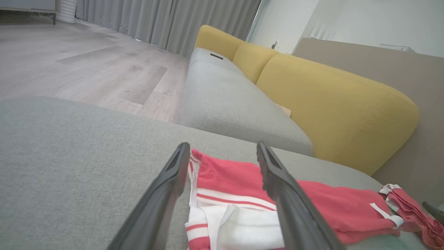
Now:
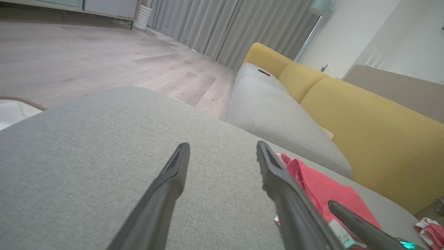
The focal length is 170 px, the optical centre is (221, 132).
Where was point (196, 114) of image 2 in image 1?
[116, 121]
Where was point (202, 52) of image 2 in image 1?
[148, 42]
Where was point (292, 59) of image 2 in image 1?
[244, 39]
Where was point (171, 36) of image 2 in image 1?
[108, 26]
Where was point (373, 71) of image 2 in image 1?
[319, 42]
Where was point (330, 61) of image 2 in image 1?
[279, 37]
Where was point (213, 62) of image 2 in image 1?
[162, 51]
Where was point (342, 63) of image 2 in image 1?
[290, 37]
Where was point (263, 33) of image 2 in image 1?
[210, 14]
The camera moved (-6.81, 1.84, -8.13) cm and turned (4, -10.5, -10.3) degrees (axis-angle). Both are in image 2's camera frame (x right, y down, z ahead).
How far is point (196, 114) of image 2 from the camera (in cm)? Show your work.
In image 1: (116, 121)
Lens distortion: small
Without the rotation = (116, 121) rotated by (-4, 10.5, 10.3) degrees = (158, 119)
Shift in x = 158 - 196 = -38 px
Pixels from centre = 158 - 221 = -63 px
Depth = (focal length * move right - pixels from centre * move ahead) / shift = (170 * (-6.81) - (-63) * (-8.13)) / (-38) = (-1157.7 - 512.19) / (-38) = -1669.89 / (-38) = 43.9 cm
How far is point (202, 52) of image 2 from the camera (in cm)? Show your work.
In image 1: (148, 42)
Lens distortion: small
Without the rotation = (148, 42) rotated by (-4, 10.5, 10.3) degrees = (199, 53)
Shift in x = 199 - 202 = -3 px, too small to triangulate
Estimated depth ~ 355.8 cm
